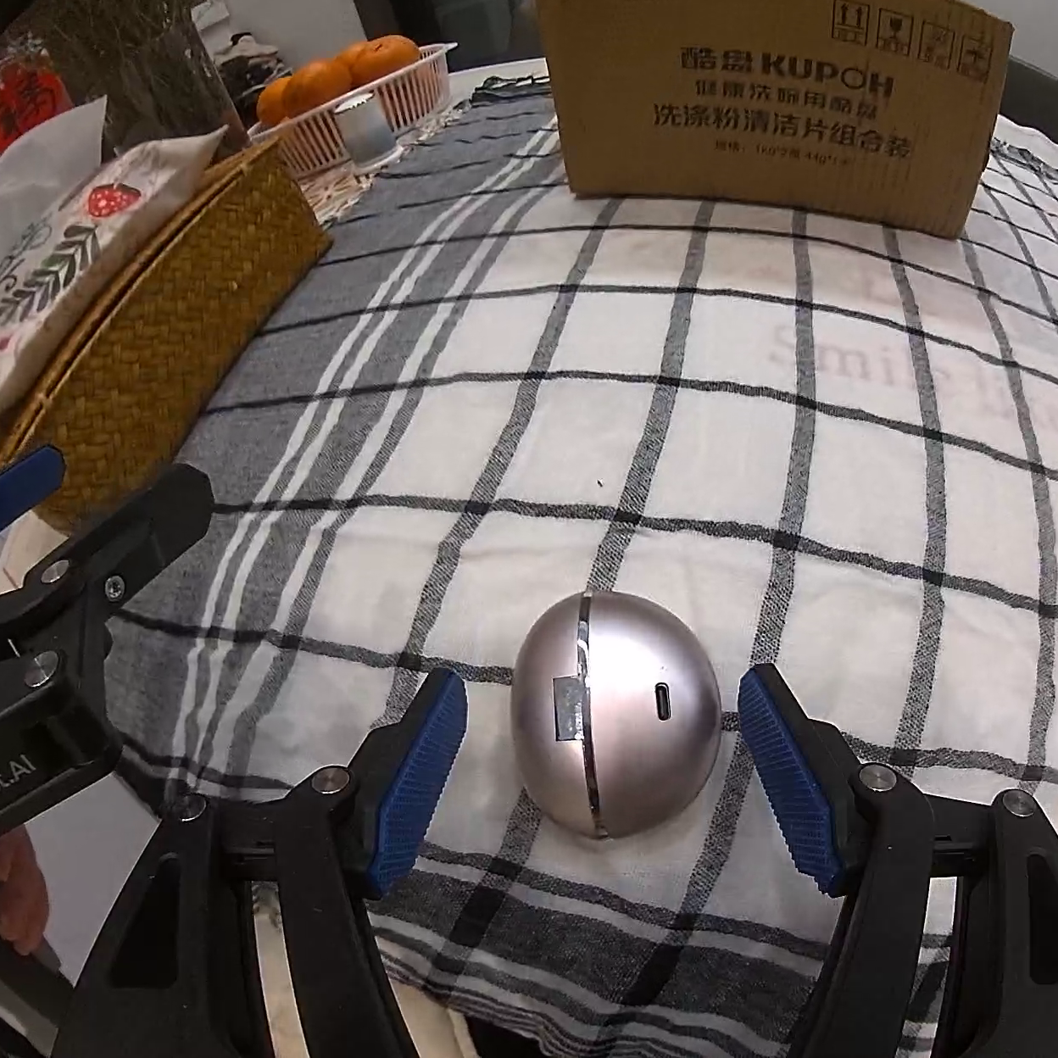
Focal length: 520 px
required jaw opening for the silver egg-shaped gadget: 50 mm
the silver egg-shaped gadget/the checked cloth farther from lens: The checked cloth
